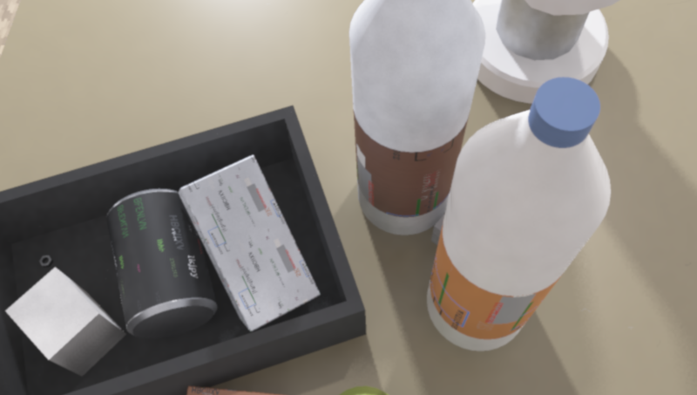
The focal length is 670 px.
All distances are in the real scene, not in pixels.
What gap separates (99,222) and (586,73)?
0.493 metres

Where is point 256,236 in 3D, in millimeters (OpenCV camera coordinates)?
(-71, 30, 513)

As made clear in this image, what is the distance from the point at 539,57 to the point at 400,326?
29.8 centimetres

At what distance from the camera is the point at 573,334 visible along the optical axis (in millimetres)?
574

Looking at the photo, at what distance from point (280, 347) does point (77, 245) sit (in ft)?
0.766

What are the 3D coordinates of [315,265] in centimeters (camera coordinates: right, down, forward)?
(-3.0, 6.2, 60.7)

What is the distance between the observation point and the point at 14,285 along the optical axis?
605 mm

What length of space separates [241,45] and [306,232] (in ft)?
0.773

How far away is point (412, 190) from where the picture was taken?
21.12 inches

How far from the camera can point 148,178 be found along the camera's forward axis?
0.605m

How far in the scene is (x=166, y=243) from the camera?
0.544m

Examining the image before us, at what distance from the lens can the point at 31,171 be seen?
0.665m

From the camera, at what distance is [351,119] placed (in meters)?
0.678

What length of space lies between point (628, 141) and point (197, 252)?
42.6 centimetres

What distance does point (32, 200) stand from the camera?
577 millimetres

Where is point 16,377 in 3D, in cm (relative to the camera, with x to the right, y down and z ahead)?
(-27.6, 15.0, 55.5)

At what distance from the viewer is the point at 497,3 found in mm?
692

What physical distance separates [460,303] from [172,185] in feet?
0.987
